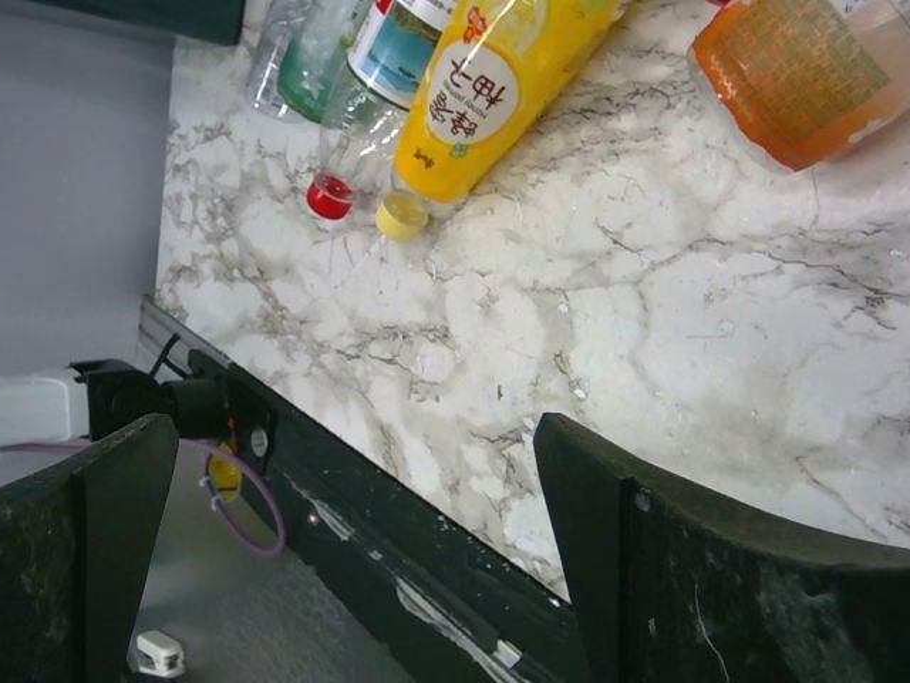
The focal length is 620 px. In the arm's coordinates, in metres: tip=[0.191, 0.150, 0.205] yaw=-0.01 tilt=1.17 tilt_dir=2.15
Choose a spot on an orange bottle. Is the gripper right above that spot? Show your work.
Orange bottle: at (816, 67)
Going straight down, the gripper lands at: (714, 384)
Error right in the picture ≈ 0.057 m
Error up in the picture ≈ 0.102 m
Picture right, in the arm's axes = (cos(yaw), sin(yaw)) = (cos(-0.01), sin(-0.01)) = (1.000, -0.010)
Picture up, in the arm's axes = (-sin(yaw), cos(yaw)) = (0.010, 1.000)
Move = error right × picture right + error up × picture up = 0.057 × (1.000, -0.010) + 0.102 × (0.010, 1.000) = (0.058, 0.101) m
Target = tip + move = (0.191, 0.150) + (0.058, 0.101) = (0.249, 0.251) m
Distance to move = √(0.058² + 0.101²) = 0.116 m
Lined up (within 0.02 m)? 0.116 ≥ 0.02, so no
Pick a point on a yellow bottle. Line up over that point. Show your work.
Yellow bottle: at (519, 43)
Going straight down, the gripper lands at: (714, 384)
Error right in the picture ≈ -0.058 m
Error up in the picture ≈ 0.153 m
Picture right, in the arm's axes = (cos(yaw), sin(yaw)) = (cos(-0.01), sin(-0.01)) = (1.000, -0.010)
Picture up, in the arm's axes = (-sin(yaw), cos(yaw)) = (0.010, 1.000)
Move = error right × picture right + error up × picture up = -0.058 × (1.000, -0.010) + 0.153 × (0.010, 1.000) = (-0.056, 0.154) m
Target = tip + move = (0.191, 0.150) + (-0.056, 0.154) = (0.135, 0.304) m
Distance to move = √((-0.056)² + 0.154²) = 0.164 m
Lined up already (within 0.02 m)? 0.164 ≥ 0.02, so no
